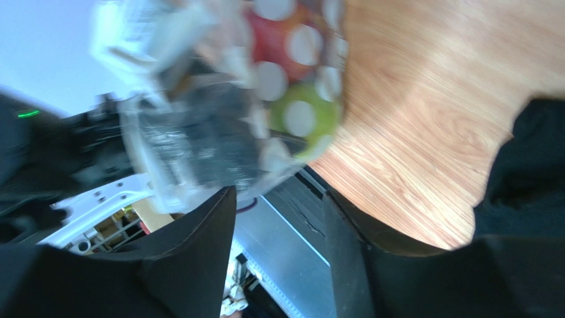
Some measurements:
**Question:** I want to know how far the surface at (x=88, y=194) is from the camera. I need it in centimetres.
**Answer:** 37.4

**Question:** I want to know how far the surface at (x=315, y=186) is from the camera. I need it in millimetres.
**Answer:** 396

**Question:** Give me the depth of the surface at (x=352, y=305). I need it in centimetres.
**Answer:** 9.1

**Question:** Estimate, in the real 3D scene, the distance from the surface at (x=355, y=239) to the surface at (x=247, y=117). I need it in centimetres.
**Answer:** 13.1

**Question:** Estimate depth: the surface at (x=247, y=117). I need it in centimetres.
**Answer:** 19.7

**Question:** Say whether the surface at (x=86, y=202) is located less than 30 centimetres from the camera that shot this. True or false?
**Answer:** False.

